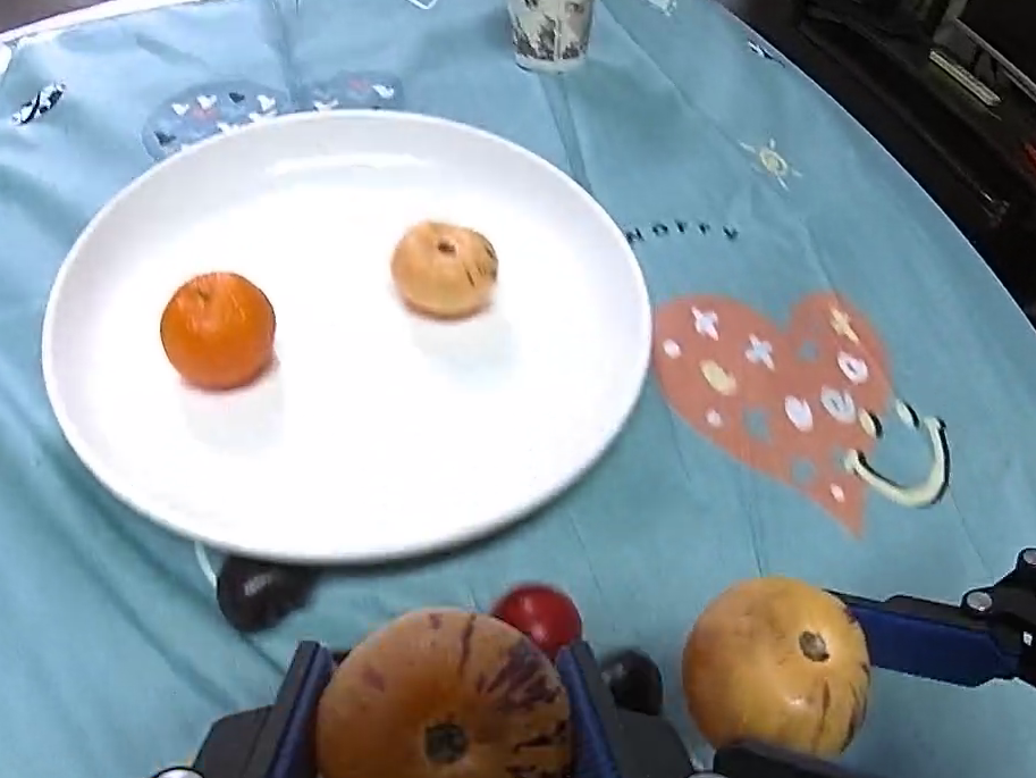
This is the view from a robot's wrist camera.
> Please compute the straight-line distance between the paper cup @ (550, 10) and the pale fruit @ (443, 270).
26.7 cm.
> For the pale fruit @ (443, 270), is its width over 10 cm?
No.
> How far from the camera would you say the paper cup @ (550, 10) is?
39.1 cm.
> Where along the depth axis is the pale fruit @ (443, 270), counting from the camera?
27.9 cm.
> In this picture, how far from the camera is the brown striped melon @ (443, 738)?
9.4 cm.
